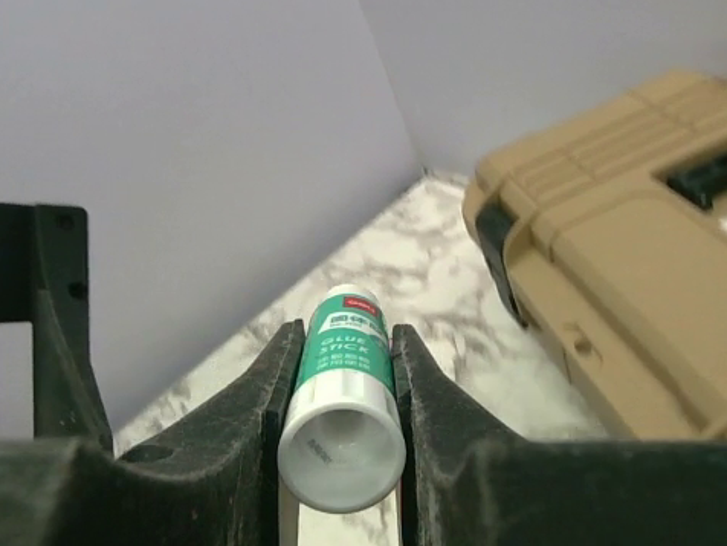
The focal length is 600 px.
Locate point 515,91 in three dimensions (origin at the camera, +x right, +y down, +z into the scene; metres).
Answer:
(0.185, -0.222, 0.718)

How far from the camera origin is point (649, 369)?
336 millimetres

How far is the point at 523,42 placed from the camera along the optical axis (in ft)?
2.156

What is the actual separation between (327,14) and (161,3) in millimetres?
228

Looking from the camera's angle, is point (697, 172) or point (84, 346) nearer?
point (84, 346)

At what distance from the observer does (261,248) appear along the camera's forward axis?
863 millimetres

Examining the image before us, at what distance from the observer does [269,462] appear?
91 mm

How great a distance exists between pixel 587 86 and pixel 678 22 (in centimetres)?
12.8

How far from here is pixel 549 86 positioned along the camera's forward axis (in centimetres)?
67.2

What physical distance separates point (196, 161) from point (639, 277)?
0.576 meters

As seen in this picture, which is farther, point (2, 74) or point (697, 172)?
point (2, 74)

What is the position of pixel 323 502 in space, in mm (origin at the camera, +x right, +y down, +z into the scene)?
(-6, 36, 96)

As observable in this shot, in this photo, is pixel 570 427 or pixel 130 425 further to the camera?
pixel 130 425

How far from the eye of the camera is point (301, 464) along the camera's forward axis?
0.316ft

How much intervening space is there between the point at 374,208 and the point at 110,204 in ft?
1.338

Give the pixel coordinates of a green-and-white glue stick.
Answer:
[341,393]

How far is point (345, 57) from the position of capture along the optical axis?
0.847 metres

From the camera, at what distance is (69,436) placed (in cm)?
20.7
